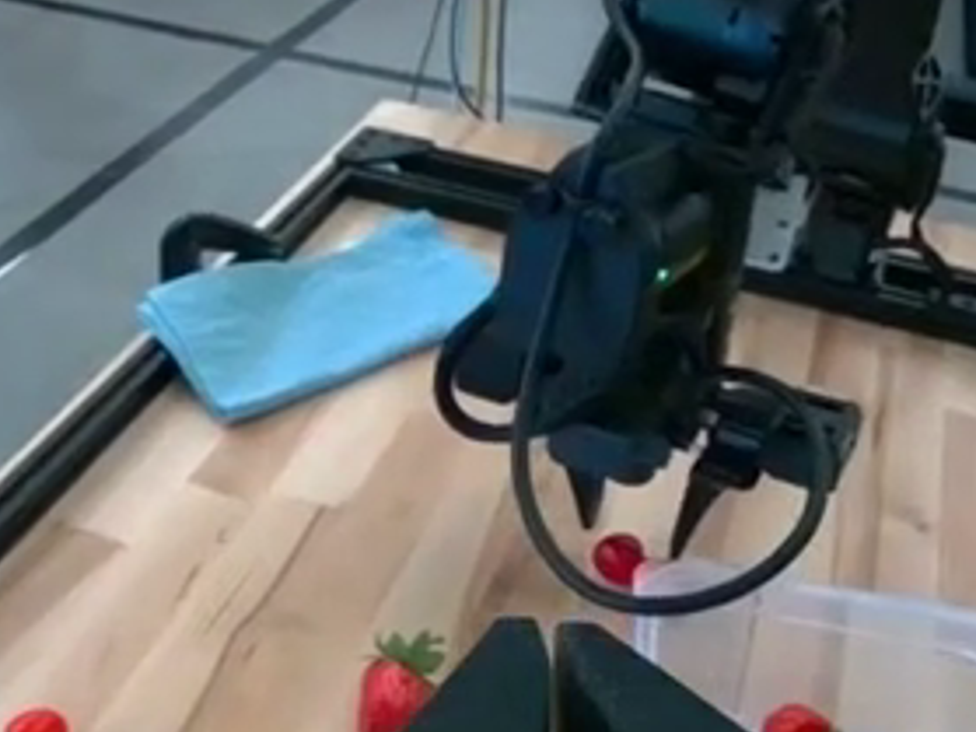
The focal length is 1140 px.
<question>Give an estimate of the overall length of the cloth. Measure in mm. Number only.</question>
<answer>195</answer>
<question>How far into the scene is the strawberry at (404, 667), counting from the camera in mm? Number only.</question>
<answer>469</answer>
